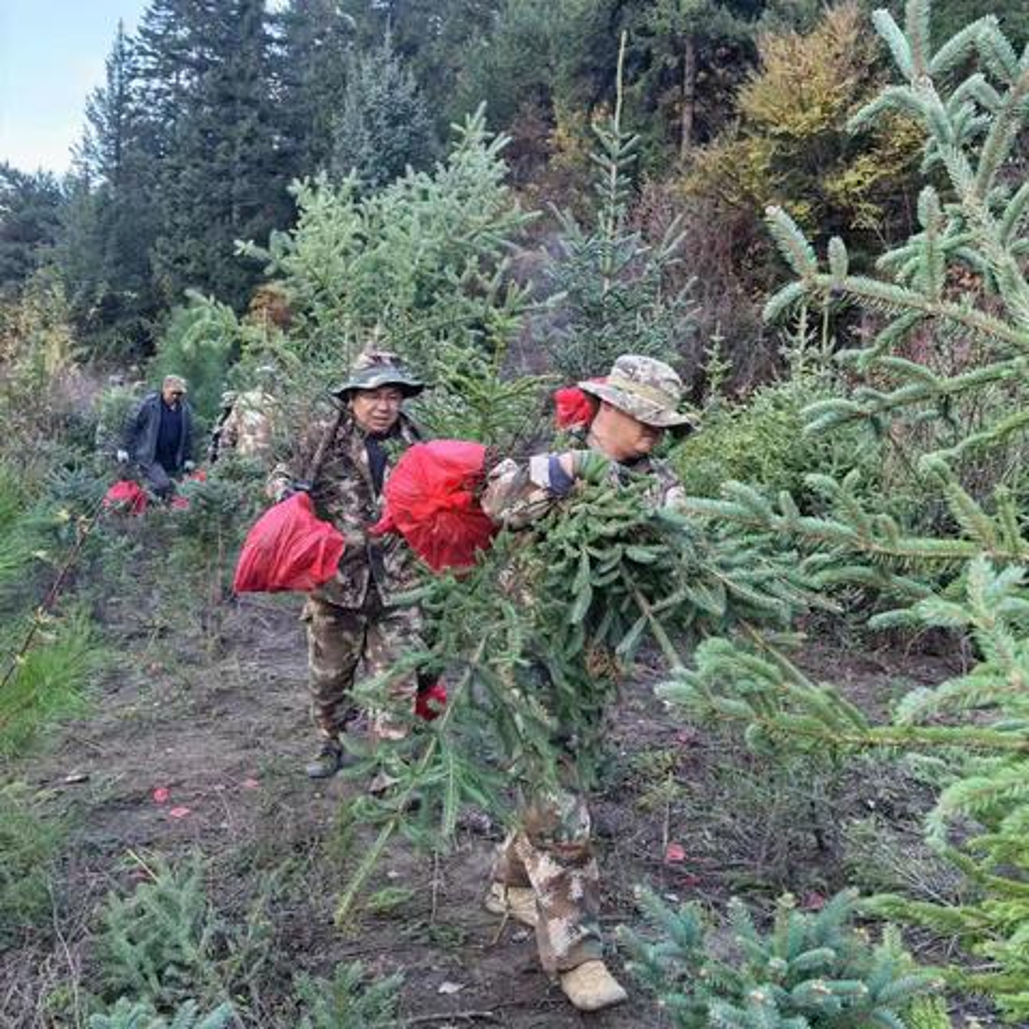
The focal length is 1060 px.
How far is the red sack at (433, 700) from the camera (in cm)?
386.1
